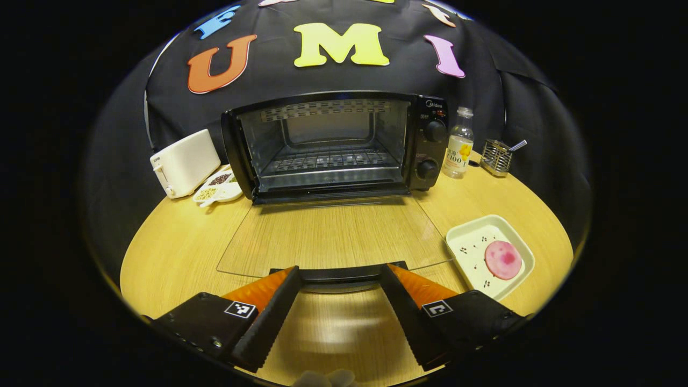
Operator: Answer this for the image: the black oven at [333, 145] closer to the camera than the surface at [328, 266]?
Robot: no
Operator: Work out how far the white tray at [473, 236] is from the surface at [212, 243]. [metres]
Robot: approximately 0.407m
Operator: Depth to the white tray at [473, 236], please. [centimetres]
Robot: approximately 19.5cm
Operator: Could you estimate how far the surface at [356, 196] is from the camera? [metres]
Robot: approximately 0.270m
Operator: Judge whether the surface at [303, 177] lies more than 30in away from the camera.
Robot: no
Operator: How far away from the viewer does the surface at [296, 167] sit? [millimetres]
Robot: approximately 303mm
